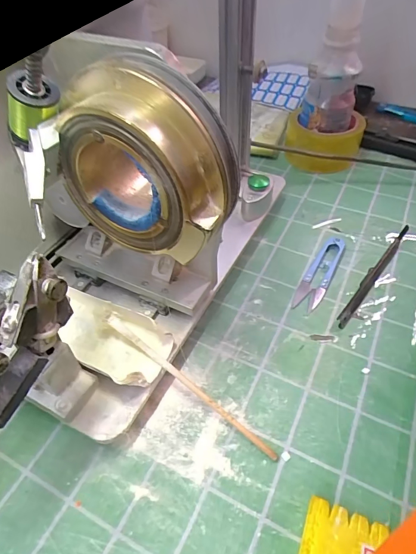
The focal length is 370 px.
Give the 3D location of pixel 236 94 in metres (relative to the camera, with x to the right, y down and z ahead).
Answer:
(0.029, -0.184, 0.377)

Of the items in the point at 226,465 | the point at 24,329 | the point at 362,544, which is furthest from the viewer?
the point at 226,465

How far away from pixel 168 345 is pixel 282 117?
42.8 cm

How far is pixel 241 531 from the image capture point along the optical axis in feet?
0.749

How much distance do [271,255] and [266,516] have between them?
0.767 feet

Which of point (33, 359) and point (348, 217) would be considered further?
point (348, 217)

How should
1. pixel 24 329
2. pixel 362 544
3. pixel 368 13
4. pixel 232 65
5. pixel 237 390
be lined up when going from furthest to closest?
pixel 368 13, pixel 232 65, pixel 237 390, pixel 362 544, pixel 24 329

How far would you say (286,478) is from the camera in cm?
24.8

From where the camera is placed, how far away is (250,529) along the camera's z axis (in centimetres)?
22.8

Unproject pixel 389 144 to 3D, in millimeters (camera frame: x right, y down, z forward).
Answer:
(246, -180, 506)

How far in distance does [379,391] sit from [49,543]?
0.247 meters

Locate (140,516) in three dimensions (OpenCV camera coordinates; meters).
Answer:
(-0.043, 0.151, 0.236)

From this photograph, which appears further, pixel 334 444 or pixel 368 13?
pixel 368 13

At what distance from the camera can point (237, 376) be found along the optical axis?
0.979 feet

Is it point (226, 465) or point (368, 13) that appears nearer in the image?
point (226, 465)

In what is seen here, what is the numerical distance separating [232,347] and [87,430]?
12.8cm

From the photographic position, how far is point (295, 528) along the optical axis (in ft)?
0.751

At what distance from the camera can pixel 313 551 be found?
21.1 cm

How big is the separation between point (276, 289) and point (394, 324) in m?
0.107

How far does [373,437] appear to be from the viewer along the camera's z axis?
0.264 metres

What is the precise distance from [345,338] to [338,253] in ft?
0.332

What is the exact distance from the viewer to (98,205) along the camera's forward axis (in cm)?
24.5

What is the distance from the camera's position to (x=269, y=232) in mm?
414
